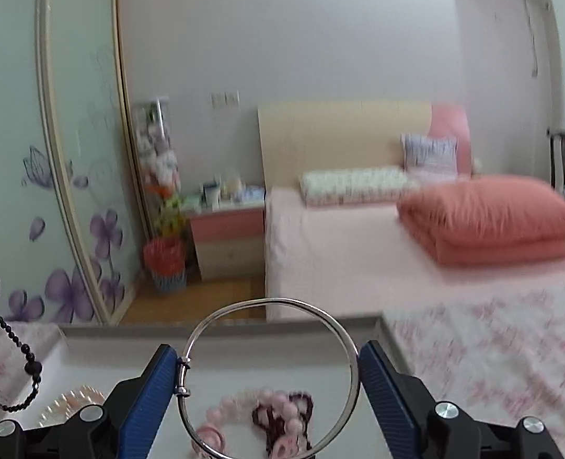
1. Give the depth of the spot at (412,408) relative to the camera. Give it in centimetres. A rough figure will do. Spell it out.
seven centimetres
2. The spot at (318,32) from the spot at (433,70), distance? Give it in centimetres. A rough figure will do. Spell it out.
eighty-five centimetres
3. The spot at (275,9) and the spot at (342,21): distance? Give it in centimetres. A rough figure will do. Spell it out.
forty-five centimetres
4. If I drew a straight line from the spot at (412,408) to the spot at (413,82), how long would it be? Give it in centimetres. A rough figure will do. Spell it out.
two hundred thirty-six centimetres
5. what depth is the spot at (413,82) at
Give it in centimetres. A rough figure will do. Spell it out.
one hundred ninety-seven centimetres
